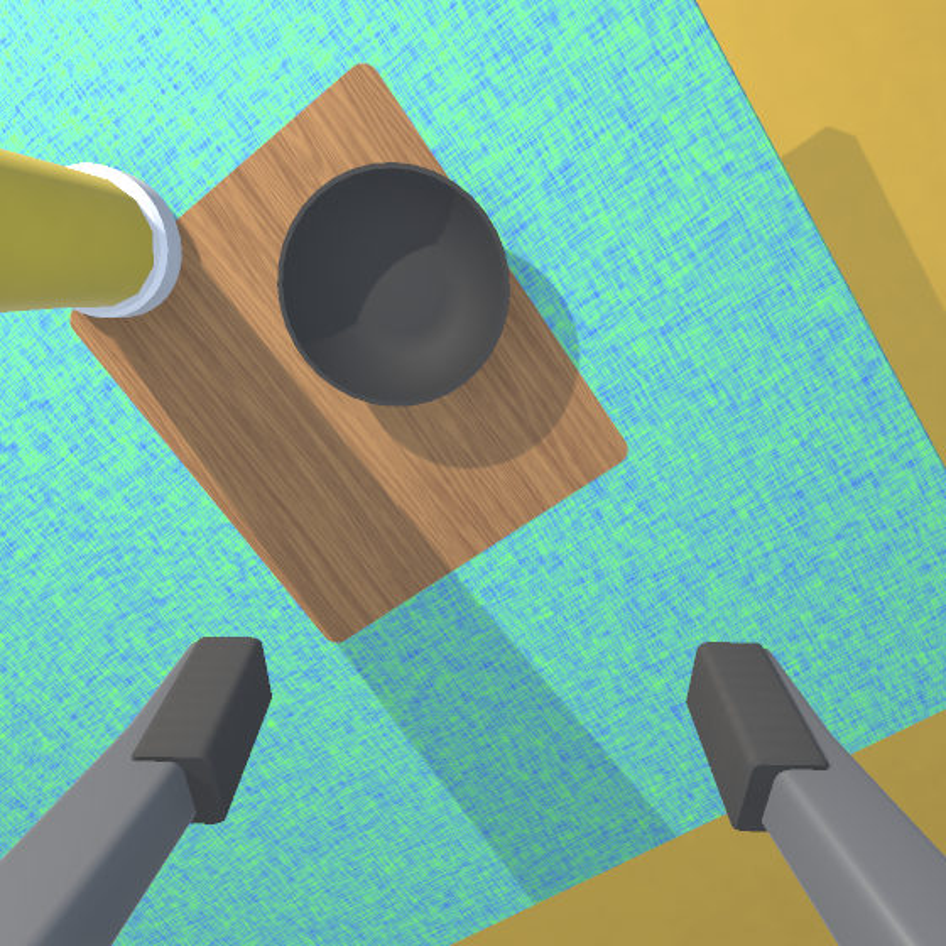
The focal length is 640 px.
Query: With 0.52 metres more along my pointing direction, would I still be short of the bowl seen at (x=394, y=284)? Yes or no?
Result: no
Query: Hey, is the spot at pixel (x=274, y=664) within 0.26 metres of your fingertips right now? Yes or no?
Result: no
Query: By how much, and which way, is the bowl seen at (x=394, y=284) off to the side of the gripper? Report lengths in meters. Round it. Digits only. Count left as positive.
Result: 0.05
